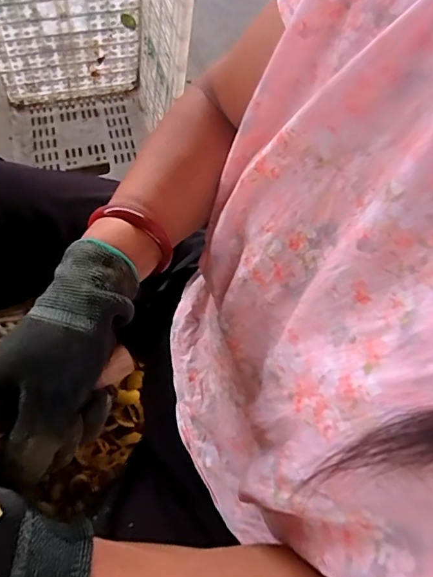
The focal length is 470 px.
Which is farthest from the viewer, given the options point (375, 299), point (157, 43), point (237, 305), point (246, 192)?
point (157, 43)

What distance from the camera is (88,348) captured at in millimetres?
271

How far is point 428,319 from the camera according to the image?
219mm

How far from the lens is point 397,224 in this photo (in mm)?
220

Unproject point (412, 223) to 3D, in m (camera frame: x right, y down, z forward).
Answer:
(0.084, -0.031, 0.217)

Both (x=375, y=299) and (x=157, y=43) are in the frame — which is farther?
(x=157, y=43)

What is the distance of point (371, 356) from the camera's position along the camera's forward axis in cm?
24.2

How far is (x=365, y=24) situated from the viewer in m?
0.222

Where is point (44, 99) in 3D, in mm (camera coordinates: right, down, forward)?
(-403, -441, 995)

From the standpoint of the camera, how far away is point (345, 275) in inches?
9.78

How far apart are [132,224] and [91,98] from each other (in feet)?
2.782

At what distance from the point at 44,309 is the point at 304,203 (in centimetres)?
16.2

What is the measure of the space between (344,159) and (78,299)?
167mm

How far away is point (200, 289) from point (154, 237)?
0.355ft

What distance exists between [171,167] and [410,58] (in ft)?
0.581

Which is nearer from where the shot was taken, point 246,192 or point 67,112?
point 246,192

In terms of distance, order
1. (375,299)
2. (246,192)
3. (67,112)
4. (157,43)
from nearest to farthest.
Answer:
(375,299) < (246,192) < (157,43) < (67,112)

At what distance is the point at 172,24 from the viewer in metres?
0.655

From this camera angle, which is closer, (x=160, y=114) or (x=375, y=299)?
(x=375, y=299)

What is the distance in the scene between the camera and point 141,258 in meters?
0.329

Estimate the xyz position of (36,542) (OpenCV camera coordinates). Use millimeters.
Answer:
(-88, 117, 246)

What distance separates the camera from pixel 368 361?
24.2cm

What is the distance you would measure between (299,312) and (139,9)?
82.4cm
